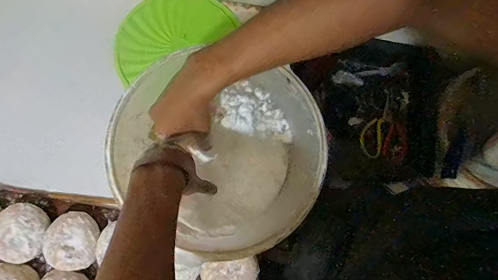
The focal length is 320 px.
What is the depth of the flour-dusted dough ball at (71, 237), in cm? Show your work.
Edges: (70, 211), (70, 271)
Physical span: about 9.9 cm
Apparent span = 271 - 211 = 60 px
Depth = focal length * physical span / apparent span = 320 * 9.9 / 60 = 52.8 cm
